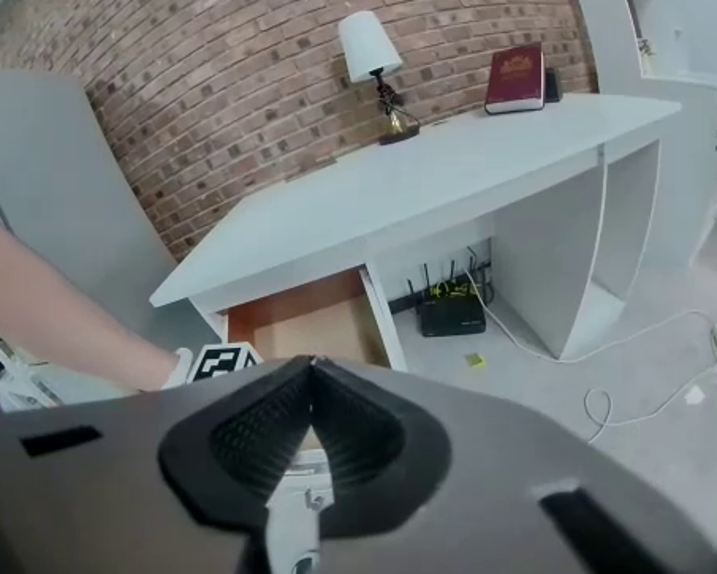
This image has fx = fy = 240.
Checking: how far is the open drawer seen at (307, 318) from my camera right now (cm)?
51.0cm

Going by depth from the camera, is the desk seen at (432, 182) the nearer one relative to the surface at (350, 299)? Return a boolean.
True

Give me the range from the camera to the surface at (480, 307). Measure in cm.
97.5cm

What's the camera depth reading for the surface at (277, 299) (cm)?
47.6cm

Where along the depth axis is the lamp seen at (372, 62), counting from the camera (cm)?
45.5cm

